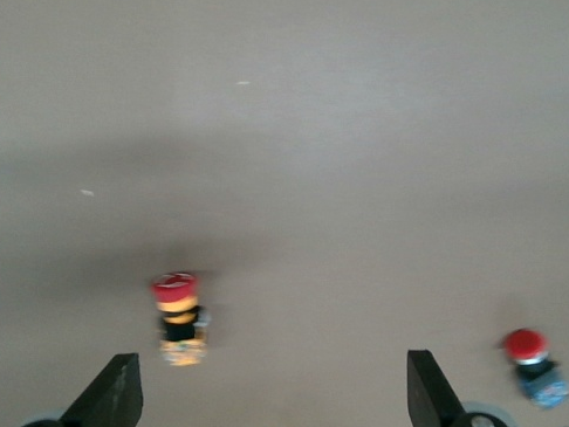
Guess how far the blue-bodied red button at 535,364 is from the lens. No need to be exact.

45 cm

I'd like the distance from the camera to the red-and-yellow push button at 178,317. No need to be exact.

41 cm

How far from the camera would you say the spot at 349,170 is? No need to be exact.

43 cm

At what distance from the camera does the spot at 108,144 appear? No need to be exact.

40 cm

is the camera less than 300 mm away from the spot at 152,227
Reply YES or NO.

NO

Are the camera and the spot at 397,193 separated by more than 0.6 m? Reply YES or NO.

NO

